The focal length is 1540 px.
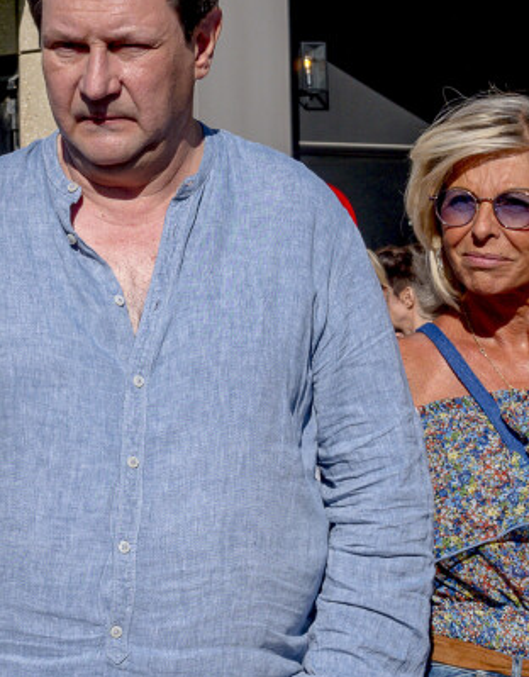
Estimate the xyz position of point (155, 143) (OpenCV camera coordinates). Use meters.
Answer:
(-0.15, -0.26, 2.11)

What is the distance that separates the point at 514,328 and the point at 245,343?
0.85 m

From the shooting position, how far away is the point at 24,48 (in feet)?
25.5

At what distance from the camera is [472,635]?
8.18ft

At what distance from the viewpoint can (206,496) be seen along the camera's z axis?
1.98 metres

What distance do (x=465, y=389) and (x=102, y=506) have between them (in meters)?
0.90

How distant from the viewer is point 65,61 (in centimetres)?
208

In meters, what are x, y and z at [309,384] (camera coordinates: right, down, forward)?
(0.06, 0.06, 2.14)

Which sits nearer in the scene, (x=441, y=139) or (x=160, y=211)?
(x=160, y=211)

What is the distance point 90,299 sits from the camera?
6.74ft

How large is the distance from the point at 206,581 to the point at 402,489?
0.33 meters

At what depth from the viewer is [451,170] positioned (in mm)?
2763

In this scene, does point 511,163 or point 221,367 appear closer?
point 221,367

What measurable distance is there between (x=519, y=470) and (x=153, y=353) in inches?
30.9

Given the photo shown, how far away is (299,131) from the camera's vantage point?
8802 millimetres

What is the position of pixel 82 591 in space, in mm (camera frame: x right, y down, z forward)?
(-231, 320, 1947)

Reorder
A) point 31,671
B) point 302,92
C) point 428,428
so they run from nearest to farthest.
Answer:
point 31,671
point 428,428
point 302,92

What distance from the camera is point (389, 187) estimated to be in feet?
30.5

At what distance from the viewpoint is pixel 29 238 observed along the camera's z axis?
2.09 metres

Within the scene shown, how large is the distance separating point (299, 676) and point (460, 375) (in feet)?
2.46

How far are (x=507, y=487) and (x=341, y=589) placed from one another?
0.53m

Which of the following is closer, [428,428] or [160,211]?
[160,211]

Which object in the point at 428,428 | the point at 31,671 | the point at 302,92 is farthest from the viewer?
the point at 302,92
